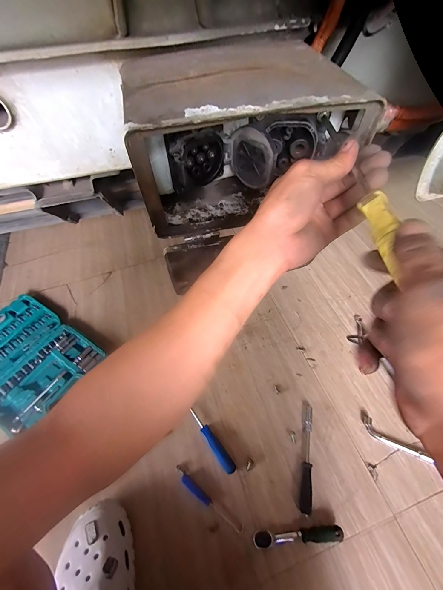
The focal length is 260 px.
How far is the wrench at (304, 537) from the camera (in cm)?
44.7
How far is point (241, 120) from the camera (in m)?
0.253
